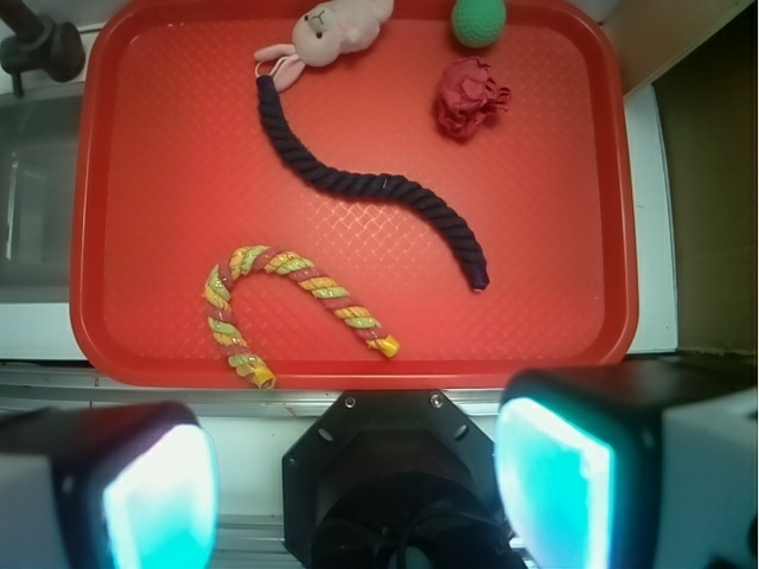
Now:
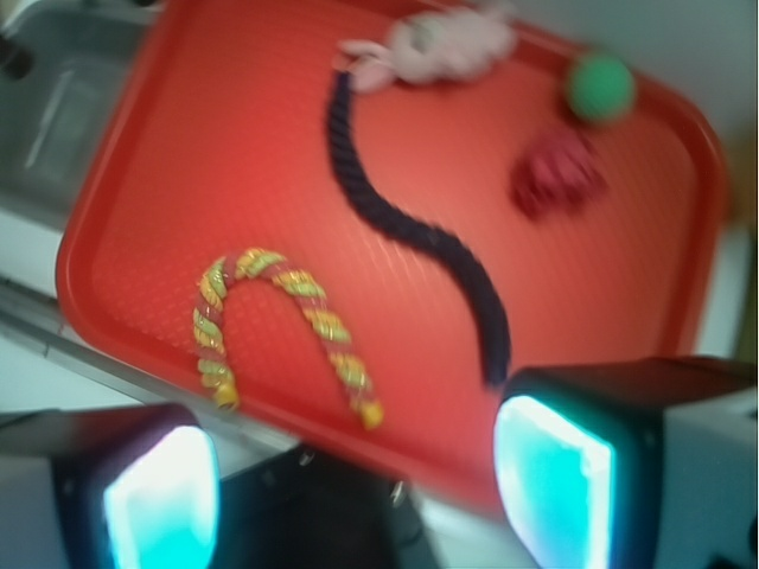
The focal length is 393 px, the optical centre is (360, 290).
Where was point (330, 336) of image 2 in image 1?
[330, 295]
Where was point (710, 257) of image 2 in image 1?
[620, 120]
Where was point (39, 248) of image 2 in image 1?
[50, 323]
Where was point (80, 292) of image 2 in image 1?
[102, 342]
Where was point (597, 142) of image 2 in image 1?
[491, 61]
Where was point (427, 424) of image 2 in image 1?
[438, 341]
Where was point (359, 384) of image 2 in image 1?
[370, 326]
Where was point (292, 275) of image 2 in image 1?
[280, 258]
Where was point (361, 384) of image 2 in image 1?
[371, 326]
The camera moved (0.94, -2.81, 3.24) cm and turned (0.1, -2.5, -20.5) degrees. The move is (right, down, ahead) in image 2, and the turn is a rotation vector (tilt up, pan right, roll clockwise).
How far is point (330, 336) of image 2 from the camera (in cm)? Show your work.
Same point in image 1: (330, 295)
Lens distortion: small
With the camera's turn undone = (330, 295) rotated by (-0.1, 2.5, 20.5) degrees = (347, 288)
Shift in y = 288 - 336 = -48 px
Pixels from centre = 288 - 290 = -2 px
Depth = (focal length * move down - pixels from centre * move ahead) / shift = (393 * (-2.81) - (-2) * 3.24) / (-48) = (-1104.33 - (-6.48)) / (-48) = -1097.85 / (-48) = 22.9 cm
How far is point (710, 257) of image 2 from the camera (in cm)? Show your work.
Same point in image 1: (620, 120)
Lens distortion: too large to triangulate
Estimated depth ≈ 24.3 cm
